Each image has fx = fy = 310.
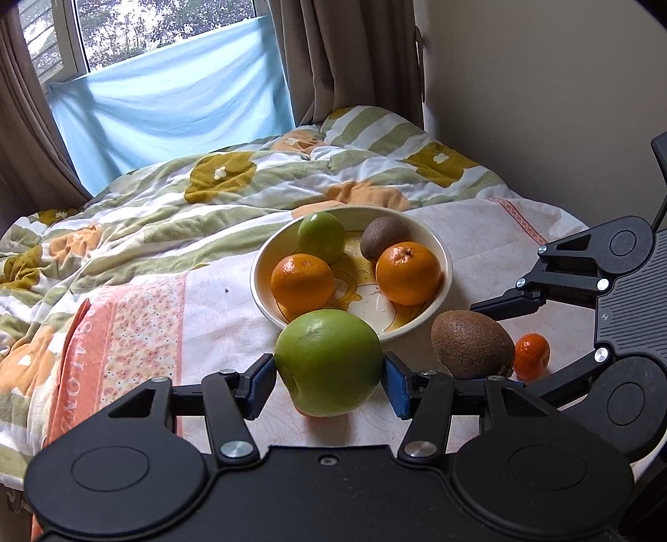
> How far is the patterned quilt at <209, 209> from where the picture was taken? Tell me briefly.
Looks like 80.4 centimetres.
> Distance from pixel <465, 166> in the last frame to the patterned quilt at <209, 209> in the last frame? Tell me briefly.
About 73.3 centimetres, straight-line.
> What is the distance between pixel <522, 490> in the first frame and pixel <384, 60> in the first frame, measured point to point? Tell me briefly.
It comes to 149.5 centimetres.
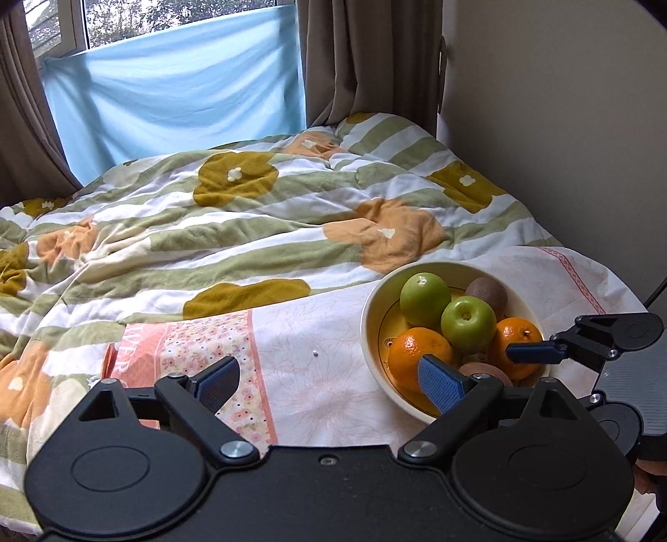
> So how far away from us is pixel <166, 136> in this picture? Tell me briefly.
It's roughly 113.4 centimetres from the lens.
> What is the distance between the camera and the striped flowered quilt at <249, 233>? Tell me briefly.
Close to 71.2 centimetres.
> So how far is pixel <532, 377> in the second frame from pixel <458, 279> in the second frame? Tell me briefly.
Close to 14.4 centimetres.
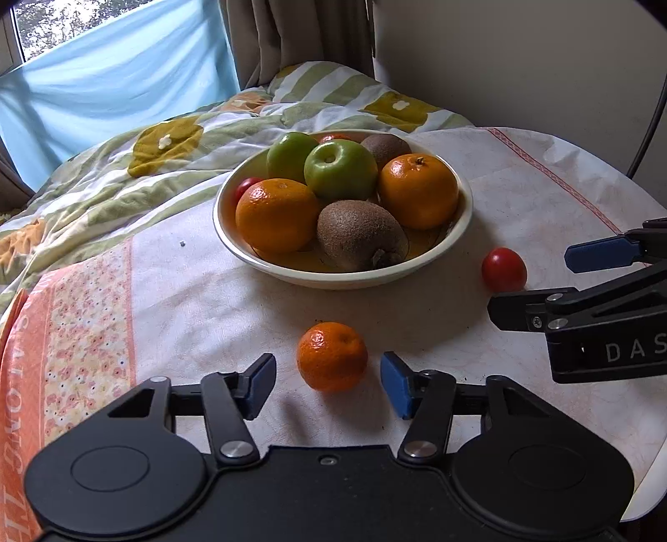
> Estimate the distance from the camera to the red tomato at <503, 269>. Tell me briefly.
About 18.0 centimetres from the camera.
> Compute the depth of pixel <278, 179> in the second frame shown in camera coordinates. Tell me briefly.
It's about 78.6 centimetres away.
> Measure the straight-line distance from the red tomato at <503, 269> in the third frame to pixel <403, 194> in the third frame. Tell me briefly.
I get 8.4 centimetres.
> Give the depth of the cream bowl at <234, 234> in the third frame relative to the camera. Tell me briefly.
Roughly 20.7 centimetres.
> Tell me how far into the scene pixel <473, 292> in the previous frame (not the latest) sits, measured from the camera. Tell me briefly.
Looks like 30.3 centimetres.
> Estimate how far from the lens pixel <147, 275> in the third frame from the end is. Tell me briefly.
69.3 centimetres, roughly.
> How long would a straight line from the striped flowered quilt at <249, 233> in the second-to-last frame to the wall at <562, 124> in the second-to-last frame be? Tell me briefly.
It comes to 99.3 centimetres.
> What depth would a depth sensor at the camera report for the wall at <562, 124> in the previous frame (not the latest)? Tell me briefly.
It's about 66.3 centimetres away.
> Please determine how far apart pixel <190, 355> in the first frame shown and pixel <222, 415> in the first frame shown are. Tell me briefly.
Estimated: 23.5 centimetres.
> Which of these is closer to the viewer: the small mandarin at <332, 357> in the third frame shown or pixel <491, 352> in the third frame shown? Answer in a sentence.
The small mandarin at <332, 357> in the third frame shown is in front.
